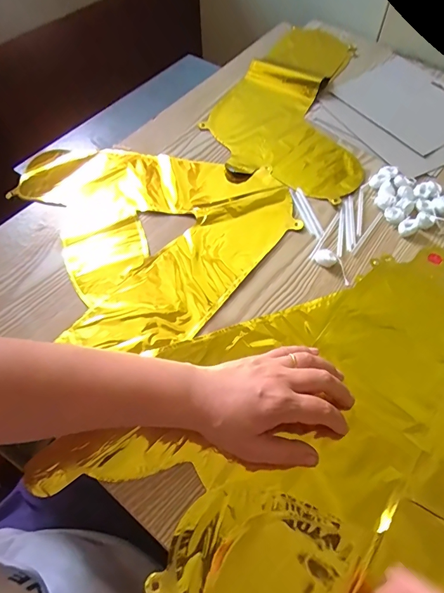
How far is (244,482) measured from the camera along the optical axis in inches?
12.13

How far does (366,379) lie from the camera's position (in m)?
0.361

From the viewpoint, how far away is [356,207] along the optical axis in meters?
0.482

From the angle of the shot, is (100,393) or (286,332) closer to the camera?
(100,393)

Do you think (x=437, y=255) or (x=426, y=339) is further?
(x=437, y=255)

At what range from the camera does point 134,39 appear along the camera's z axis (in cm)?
88.7

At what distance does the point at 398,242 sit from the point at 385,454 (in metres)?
0.251

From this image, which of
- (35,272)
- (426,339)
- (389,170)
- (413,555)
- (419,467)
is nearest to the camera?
(413,555)

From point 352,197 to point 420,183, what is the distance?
3.68 inches

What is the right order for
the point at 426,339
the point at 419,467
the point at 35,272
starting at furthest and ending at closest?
the point at 35,272 → the point at 426,339 → the point at 419,467

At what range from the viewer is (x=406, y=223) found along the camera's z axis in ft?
1.493

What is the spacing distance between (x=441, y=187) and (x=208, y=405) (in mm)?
425

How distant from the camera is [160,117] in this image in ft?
1.899

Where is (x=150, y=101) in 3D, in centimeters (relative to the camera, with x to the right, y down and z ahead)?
(-12.8, -34.8, 66.3)

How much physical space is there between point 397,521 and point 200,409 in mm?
178

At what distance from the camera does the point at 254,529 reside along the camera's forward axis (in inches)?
11.30

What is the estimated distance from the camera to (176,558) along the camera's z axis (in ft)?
0.911

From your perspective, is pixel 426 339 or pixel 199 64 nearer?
pixel 426 339

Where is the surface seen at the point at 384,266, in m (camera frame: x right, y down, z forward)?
(0.188, -0.035, 0.431)

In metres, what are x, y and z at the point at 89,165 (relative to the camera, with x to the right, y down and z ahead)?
(-0.192, -0.190, 0.540)

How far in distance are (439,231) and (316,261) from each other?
0.163 meters

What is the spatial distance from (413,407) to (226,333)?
188mm

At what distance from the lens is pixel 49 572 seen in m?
0.351
